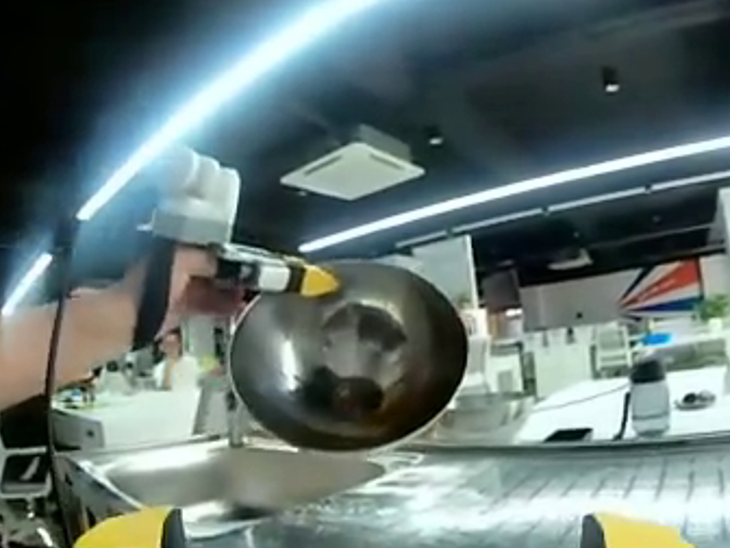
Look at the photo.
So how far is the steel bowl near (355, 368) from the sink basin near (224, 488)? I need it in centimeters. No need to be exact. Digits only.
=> 51
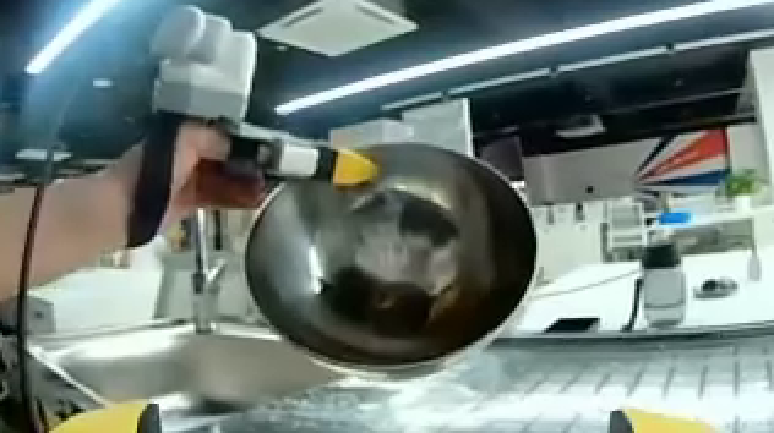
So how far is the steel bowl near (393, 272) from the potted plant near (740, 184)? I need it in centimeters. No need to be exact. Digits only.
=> 463
